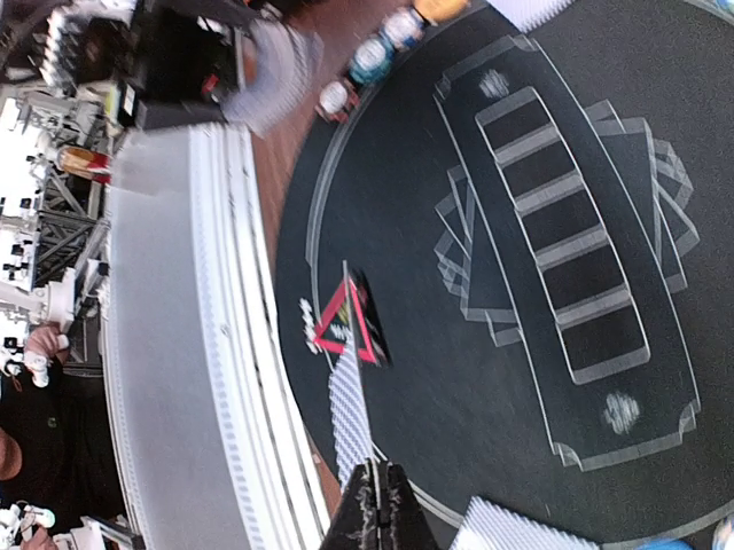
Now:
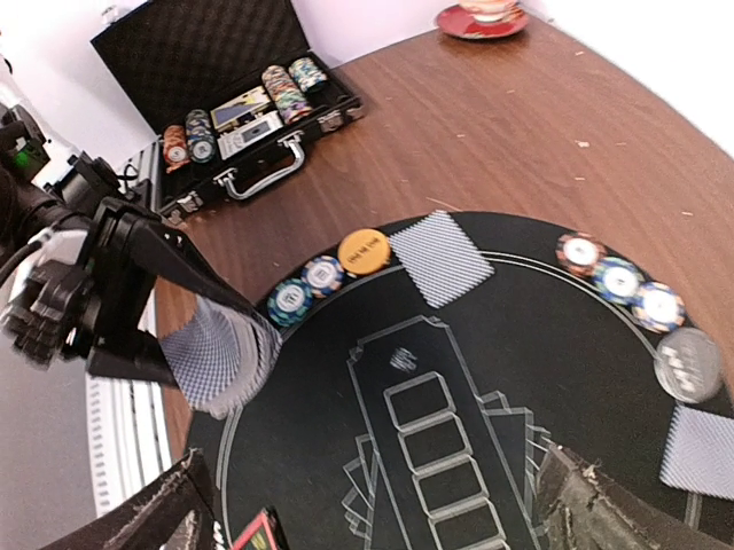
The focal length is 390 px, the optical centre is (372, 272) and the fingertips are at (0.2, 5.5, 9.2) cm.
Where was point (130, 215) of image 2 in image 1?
out of view
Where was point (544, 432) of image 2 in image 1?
[668, 147]
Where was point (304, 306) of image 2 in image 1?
[386, 60]
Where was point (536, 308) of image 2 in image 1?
[642, 18]
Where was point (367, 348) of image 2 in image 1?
[455, 86]
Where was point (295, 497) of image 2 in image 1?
[385, 255]
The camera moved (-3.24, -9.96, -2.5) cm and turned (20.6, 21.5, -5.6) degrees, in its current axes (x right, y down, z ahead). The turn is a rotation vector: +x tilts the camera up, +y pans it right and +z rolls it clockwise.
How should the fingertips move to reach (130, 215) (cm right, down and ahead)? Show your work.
Same point in image 1: out of view, so can't triangulate
Depth by eye ≈ 18.0 cm
Right of the camera ≈ -13.0 cm
Down from the camera ≈ -3.0 cm
Offset = (right, down, depth) − fingertips = (-13.0, -3.0, 18.0) − (0.2, 5.5, 9.2) = (-13.2, -8.5, 8.8) cm
If I closed now, would that point be between the fingertips? no
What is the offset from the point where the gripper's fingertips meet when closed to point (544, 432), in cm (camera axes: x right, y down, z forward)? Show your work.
Same point in image 1: (668, 147)
Lens distortion: too large to triangulate
Depth by eye ≈ 25.0 cm
Right of the camera ≈ 12.6 cm
Down from the camera ≈ 11.7 cm
Offset = (right, down, depth) − fingertips = (12.6, 11.7, 25.0) − (0.2, 5.5, 9.2) = (12.4, 6.2, 15.8) cm
If I closed now, would that point be between the fingertips? no
